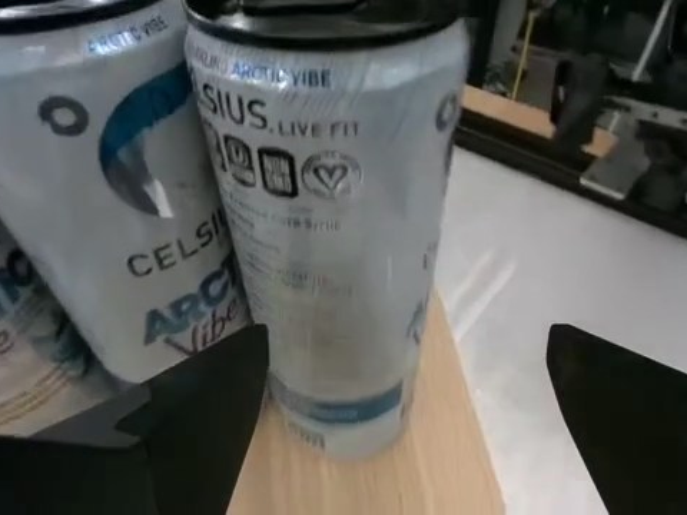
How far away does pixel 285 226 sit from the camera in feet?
0.342

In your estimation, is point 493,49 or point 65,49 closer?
point 65,49

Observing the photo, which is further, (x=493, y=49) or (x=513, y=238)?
(x=493, y=49)

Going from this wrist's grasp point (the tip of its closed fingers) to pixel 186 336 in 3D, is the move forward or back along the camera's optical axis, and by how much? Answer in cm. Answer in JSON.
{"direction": "forward", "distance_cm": 3.6}

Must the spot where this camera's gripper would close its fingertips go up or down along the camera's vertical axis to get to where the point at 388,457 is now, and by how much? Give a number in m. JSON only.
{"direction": "down", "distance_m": 0.059}

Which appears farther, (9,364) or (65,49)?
(9,364)

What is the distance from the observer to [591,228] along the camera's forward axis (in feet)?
1.638

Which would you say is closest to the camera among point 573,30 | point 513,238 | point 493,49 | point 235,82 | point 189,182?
point 235,82

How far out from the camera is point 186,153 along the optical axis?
113 mm

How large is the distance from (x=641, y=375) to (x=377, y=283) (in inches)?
2.37

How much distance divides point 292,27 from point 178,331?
3.82 inches

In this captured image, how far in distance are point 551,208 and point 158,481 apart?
0.542 metres

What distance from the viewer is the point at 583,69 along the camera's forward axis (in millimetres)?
327

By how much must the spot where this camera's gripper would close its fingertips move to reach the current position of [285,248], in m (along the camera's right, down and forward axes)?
(-0.028, -0.022, 0.000)

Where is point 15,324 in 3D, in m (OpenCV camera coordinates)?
(-0.099, 0.020, 0.142)

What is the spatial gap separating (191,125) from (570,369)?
0.100 metres

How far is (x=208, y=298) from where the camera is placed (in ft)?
0.468

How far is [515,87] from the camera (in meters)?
2.408

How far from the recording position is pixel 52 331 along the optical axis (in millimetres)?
155

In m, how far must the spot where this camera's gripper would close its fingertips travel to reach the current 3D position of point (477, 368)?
0.298

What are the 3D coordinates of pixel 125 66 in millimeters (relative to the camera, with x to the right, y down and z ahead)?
(-42, -37, 91)

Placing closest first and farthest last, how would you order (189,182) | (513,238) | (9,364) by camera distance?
(189,182)
(9,364)
(513,238)

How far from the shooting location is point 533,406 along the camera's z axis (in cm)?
35.4

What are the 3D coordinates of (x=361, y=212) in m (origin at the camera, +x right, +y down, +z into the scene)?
(0.004, -0.010, 0.100)

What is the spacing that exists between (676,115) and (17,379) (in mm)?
393

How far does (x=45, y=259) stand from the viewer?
0.381ft

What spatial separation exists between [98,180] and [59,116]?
17 mm
